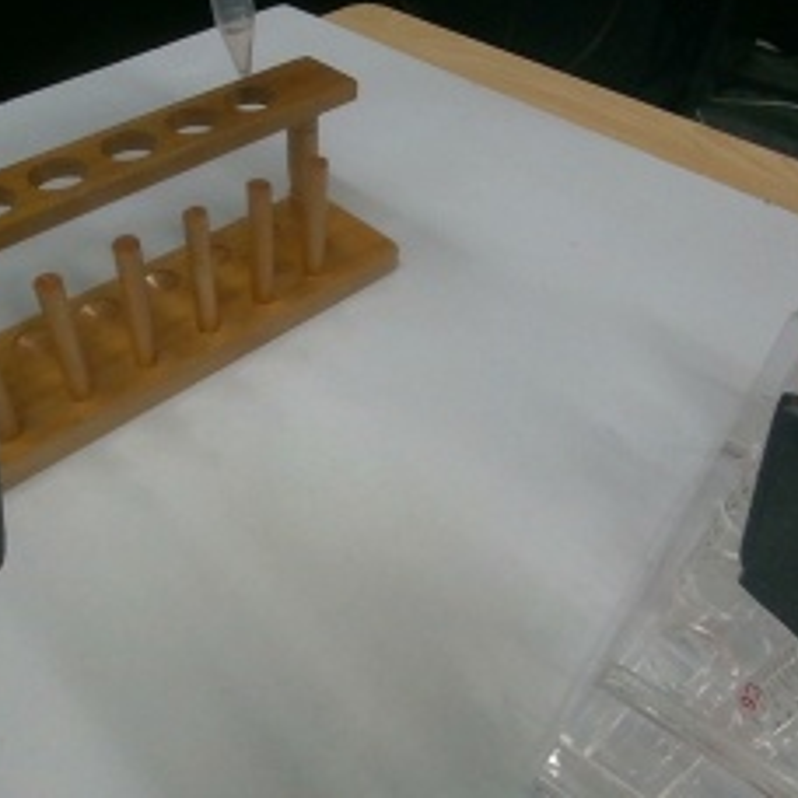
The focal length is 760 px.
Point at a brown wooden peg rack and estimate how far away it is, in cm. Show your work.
Location: (127, 341)
Opposite edges: (44, 155), (142, 410)
Span in pixels = √((142 − 44)² + (410 − 155)²) = 273 px
Real span ≈ 10.4 cm
Depth = focal length × real span ÷ span in pixels = 760 × 10.4 ÷ 273 = 29.0 cm
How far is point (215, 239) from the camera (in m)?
0.365
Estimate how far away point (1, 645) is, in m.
0.241
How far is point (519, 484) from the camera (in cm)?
28.3
